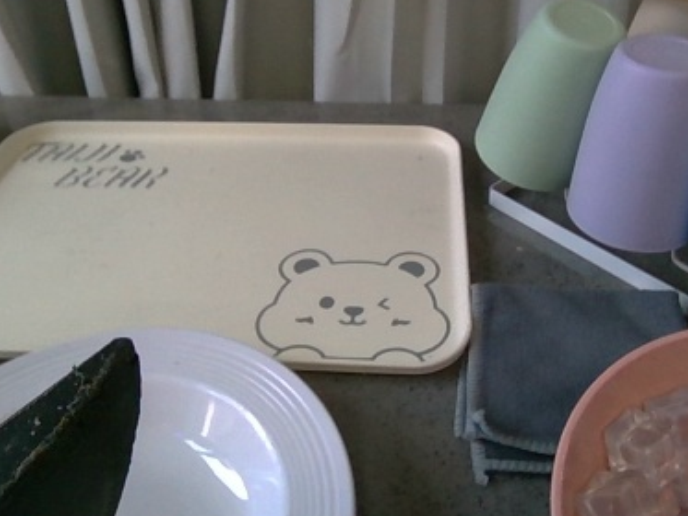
Camera distance of the spot at pixel (677, 48)? Depth: 370 mm.
Please estimate how far the spot at pixel (427, 255) lies from the spot at pixel (587, 483). I get 231 mm.
What's the depth to the spot at pixel (587, 483)? Depth: 281 mm.
